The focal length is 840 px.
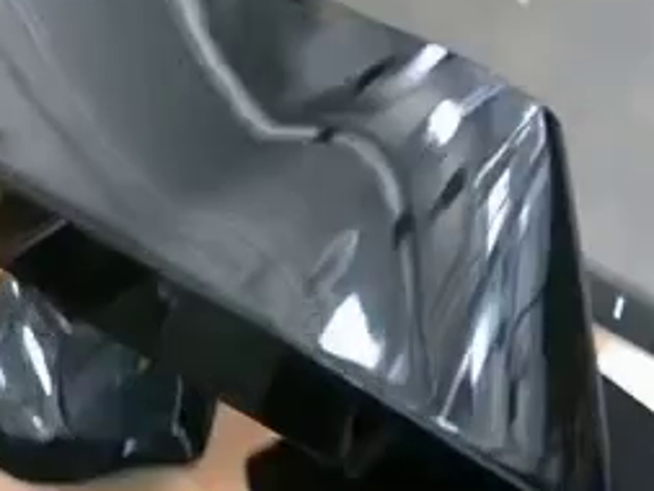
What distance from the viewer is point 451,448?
7.2 centimetres

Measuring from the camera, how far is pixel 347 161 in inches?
4.08

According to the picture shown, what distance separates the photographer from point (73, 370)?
28.7 centimetres

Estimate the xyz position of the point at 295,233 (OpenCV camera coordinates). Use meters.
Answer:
(-0.003, -0.001, 0.092)

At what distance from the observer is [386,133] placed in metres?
0.110

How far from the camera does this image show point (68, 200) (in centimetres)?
8.4

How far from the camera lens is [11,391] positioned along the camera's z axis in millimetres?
288

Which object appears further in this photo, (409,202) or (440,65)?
(440,65)

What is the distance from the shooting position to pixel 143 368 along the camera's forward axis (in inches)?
11.05

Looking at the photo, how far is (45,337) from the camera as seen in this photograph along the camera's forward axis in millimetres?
296

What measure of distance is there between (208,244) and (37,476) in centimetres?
22.0

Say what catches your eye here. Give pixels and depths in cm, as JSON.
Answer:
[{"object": "glossy black square plate", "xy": [246, 197], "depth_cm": 9.4}]

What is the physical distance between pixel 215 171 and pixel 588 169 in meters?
1.474

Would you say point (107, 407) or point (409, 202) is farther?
point (107, 407)

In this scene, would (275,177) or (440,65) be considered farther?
(440,65)

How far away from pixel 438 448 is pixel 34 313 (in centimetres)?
25.3

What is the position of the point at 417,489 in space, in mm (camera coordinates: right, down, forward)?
(7, 19, 66)

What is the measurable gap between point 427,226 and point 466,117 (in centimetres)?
2.6
